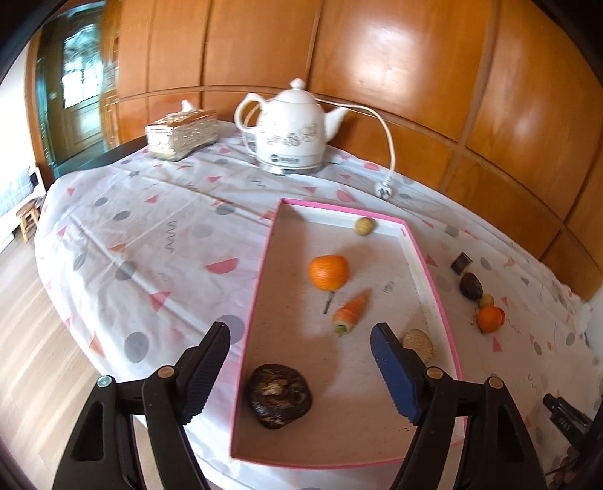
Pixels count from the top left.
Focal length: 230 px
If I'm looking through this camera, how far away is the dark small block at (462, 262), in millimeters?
294mm
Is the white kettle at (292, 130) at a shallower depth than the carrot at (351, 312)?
no
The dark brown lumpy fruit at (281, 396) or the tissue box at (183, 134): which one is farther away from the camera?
the tissue box
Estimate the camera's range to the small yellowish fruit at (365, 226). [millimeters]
309mm
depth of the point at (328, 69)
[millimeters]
398mm
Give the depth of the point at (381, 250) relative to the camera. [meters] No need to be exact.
0.30m
